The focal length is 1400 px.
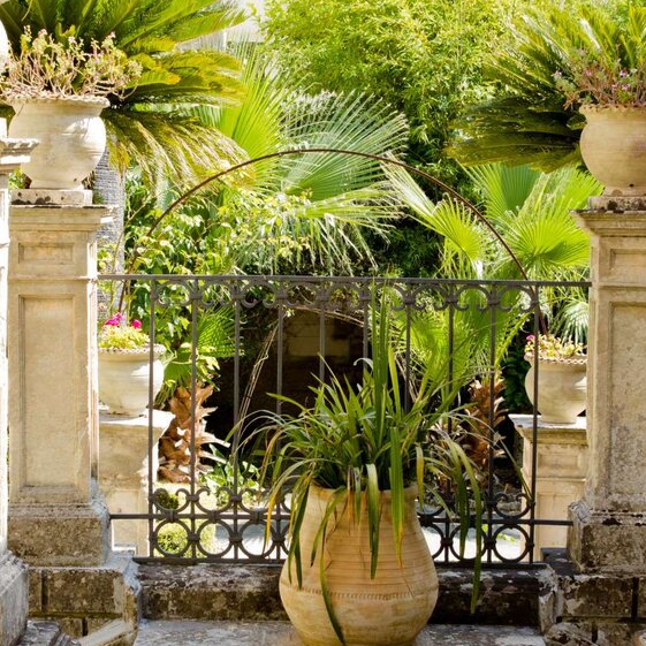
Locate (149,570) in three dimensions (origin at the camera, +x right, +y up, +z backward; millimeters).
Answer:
(-680, -968, -5484)

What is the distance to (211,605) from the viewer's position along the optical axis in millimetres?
5408

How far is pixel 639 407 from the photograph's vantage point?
525cm

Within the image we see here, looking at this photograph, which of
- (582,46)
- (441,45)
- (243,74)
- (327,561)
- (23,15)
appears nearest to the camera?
(327,561)

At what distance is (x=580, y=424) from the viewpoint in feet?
24.5

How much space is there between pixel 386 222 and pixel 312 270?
1315 millimetres

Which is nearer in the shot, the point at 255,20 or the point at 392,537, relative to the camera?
the point at 392,537

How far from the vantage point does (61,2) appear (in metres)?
6.95

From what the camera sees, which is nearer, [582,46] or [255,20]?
[582,46]

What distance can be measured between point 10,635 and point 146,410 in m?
4.00

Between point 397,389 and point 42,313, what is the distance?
1370 mm

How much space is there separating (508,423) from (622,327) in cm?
881

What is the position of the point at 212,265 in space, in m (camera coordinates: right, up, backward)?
(-0.92, 0.48, -11.61)

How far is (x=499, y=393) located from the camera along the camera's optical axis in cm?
1172

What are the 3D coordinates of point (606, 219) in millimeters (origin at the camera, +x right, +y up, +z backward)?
(1057, 387, -5215)

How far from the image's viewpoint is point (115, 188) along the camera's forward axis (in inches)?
382

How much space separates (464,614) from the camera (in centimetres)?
543

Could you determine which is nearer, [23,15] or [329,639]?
[329,639]

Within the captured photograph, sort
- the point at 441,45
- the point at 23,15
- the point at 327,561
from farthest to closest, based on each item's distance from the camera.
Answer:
1. the point at 441,45
2. the point at 23,15
3. the point at 327,561

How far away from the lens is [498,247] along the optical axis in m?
11.0

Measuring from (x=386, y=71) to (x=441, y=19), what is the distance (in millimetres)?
1141

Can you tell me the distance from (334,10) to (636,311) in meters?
13.2

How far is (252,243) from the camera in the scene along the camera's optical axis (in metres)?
11.8
